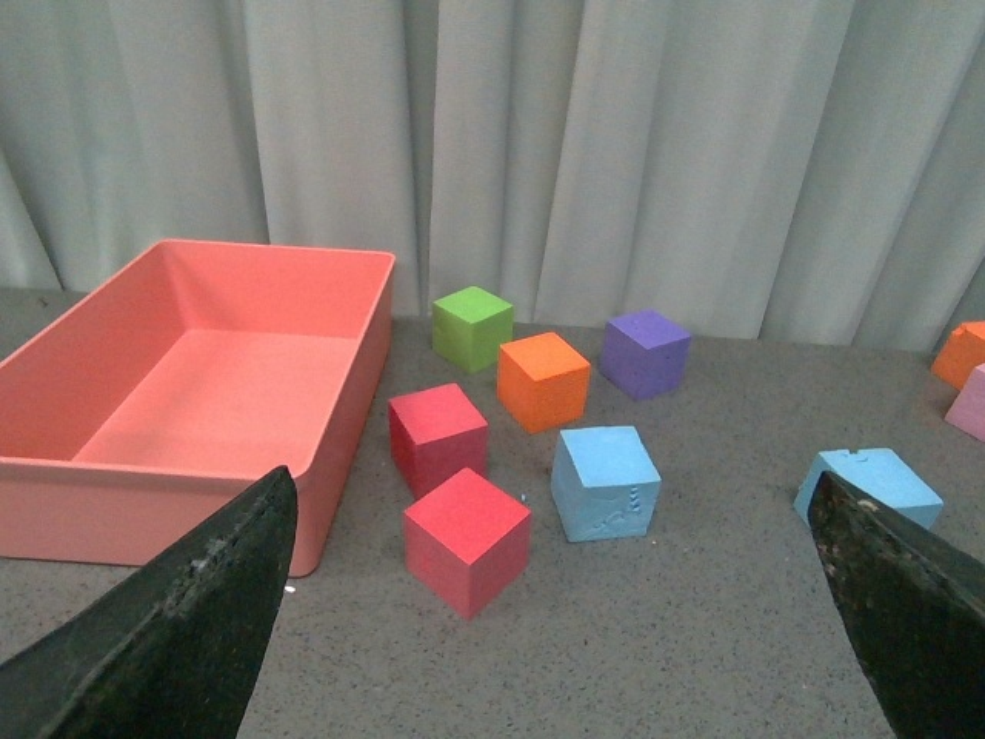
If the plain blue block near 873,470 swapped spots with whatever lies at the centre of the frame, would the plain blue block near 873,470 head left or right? left
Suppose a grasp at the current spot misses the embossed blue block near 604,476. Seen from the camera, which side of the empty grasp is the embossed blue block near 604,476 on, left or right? right
